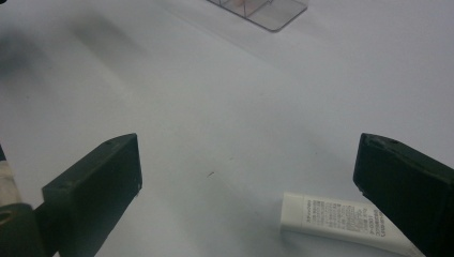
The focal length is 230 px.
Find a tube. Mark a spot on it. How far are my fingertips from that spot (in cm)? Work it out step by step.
Where the fingertips would meet: at (244, 141), depth ≈ 11.2 cm
Tube: at (342, 222), depth ≈ 12.3 cm
Ahead = object depth − fingertip depth = 12.3 − 11.2 = 1.1 cm
Right of the fingertips ≈ 5.3 cm
Down from the fingertips ≈ 4.3 cm
Distance = √(ahead² + right² + down²) = √(1.1² + 5.3² + 4.3²) = 6.9 cm
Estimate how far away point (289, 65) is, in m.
0.215
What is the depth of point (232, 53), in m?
0.235
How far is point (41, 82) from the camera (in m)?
0.255
